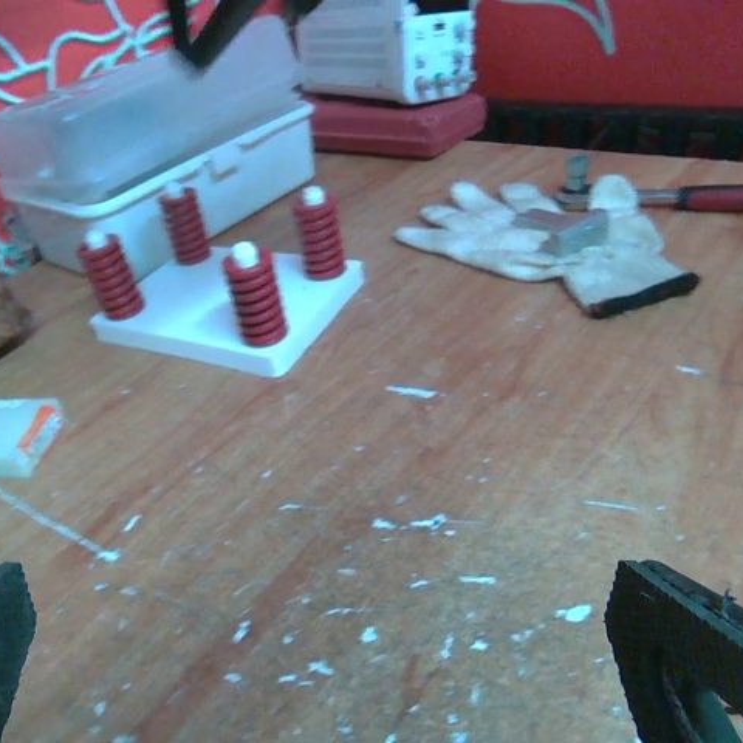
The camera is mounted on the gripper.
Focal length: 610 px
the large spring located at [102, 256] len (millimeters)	59
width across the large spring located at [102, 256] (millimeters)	27
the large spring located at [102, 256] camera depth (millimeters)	390
